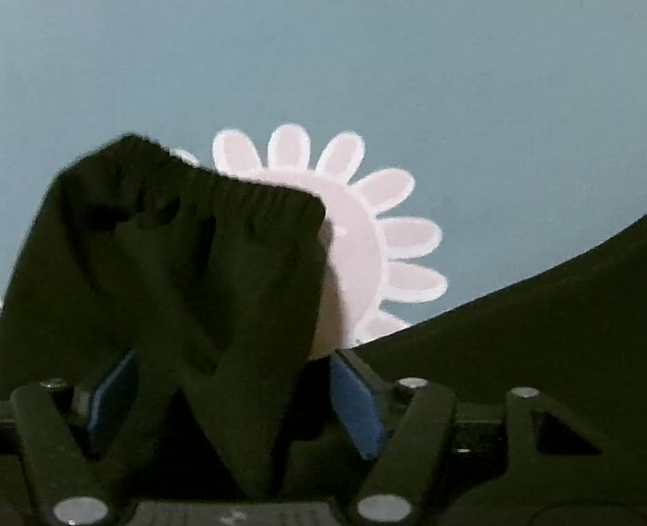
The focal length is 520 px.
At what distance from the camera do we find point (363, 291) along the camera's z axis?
0.21 m

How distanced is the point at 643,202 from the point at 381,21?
0.18 meters

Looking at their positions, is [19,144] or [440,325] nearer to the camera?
[440,325]

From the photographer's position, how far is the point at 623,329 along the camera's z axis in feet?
0.62

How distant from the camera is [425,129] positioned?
0.24m

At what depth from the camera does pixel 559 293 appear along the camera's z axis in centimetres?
19.3

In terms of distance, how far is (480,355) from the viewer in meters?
0.18

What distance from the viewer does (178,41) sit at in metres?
0.26

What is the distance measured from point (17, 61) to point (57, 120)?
0.07 metres

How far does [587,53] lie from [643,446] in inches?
8.79

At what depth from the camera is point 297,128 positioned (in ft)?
0.80

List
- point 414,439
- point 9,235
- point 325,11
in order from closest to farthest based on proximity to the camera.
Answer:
point 414,439 → point 9,235 → point 325,11

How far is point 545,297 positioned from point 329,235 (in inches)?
3.76

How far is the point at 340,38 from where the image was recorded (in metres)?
0.27

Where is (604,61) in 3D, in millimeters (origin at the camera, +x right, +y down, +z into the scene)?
(180, -119, 268)

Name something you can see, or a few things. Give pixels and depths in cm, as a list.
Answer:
- bunched black cuff (182,255): 18.8 cm
- black trousers (605,324): 19.0 cm

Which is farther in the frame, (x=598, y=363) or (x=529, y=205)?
(x=529, y=205)

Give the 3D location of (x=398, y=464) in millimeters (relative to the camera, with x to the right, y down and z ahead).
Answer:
(13, 32, 78)
